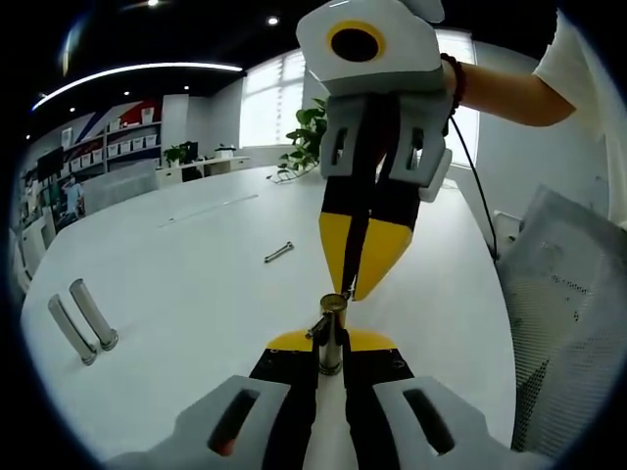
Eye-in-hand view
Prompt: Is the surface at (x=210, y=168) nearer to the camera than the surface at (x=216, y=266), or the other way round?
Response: surface at (x=216, y=266)

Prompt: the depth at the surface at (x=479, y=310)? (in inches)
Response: 7

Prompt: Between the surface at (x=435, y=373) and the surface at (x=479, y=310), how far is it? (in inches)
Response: 4

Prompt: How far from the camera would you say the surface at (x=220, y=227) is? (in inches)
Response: 13

